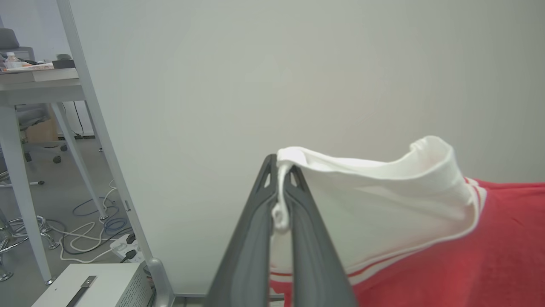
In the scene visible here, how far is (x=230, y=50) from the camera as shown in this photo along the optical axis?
39.1 cm

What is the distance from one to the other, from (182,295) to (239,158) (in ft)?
1.781

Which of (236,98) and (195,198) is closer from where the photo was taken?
(236,98)

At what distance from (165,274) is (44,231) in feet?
3.289

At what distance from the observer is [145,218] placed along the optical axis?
1.792 feet

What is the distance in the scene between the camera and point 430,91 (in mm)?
405

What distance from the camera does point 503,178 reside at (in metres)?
0.475

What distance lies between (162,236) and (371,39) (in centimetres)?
68.9

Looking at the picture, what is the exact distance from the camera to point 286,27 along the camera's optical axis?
14.72 inches

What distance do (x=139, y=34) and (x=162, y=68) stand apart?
7.1 cm

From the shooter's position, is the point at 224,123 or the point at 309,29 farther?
the point at 224,123

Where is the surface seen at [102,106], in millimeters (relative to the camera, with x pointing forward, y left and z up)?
(439, 367, 85)

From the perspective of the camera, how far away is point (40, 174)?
174.0 cm

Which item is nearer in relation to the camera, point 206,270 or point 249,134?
point 249,134

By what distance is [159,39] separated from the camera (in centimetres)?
39.0

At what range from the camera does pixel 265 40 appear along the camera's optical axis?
38.3 cm

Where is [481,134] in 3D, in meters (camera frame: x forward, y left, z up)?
(0.435, -0.459, 0.024)

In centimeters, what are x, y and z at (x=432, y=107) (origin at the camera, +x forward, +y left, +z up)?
(41.6, -33.0, 7.9)

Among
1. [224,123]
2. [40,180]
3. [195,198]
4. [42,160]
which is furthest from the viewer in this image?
[42,160]

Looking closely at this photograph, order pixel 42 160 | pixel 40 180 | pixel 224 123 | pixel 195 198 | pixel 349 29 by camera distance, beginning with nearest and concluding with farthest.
pixel 349 29 < pixel 224 123 < pixel 195 198 < pixel 40 180 < pixel 42 160

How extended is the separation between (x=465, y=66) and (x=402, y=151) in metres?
0.199

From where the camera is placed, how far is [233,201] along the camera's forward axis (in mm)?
514

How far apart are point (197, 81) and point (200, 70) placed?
22 millimetres
